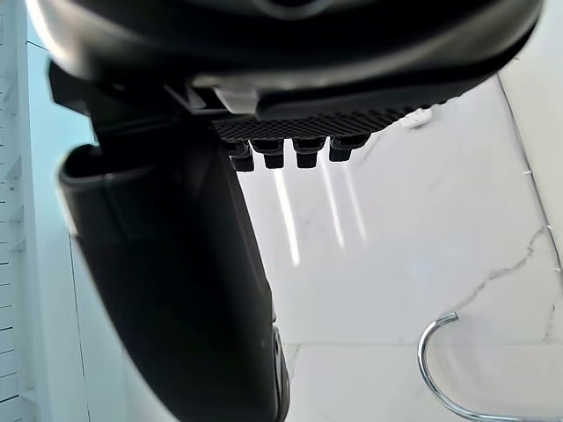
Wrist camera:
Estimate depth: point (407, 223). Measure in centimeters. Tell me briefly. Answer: Looks like 71.8 cm.
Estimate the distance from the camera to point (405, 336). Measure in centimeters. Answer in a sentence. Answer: Its depth is about 71.3 cm.
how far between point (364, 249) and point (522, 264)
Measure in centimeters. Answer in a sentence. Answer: I'd say 35.2 cm.
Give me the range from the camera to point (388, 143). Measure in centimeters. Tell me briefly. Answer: 75.1 cm from the camera.
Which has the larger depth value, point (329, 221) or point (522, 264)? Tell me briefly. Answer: Looks like point (329, 221).
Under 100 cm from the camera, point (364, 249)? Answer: Yes
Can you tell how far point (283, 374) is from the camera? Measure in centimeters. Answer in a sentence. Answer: It's 9.6 cm away.
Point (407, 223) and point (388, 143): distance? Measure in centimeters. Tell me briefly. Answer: Around 23.1 cm, point to point.
